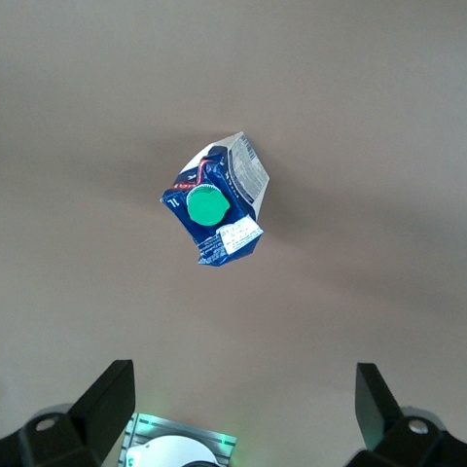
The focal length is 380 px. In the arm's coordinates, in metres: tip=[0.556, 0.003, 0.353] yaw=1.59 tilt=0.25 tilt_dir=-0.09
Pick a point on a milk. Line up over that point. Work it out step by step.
Milk: at (216, 202)
Spot straight below the gripper: (269, 184)
Gap right in the picture ≈ -0.037 m
Gap up in the picture ≈ 0.031 m (as if seen from straight overhead; perspective puts the point's pixel below the landing spot)
Picture right, in the arm's axes = (cos(yaw), sin(yaw)) = (cos(1.59), sin(1.59)) = (-0.019, 1.000)
Picture up, in the arm's axes = (-sin(yaw), cos(yaw)) = (-1.000, -0.019)
Move = gap right × picture right + gap up × picture up = -0.037 × (-0.019, 1.000) + 0.031 × (-1.000, -0.019) = (-0.030, -0.038) m
Target = tip + move = (0.556, 0.003) + (-0.030, -0.038) = (0.526, -0.035) m
Length of the move = √((-0.030)² + (-0.038)²) = 0.048 m
Lined up to begin with (within 0.02 m)? 0.048 ≥ 0.02, so no
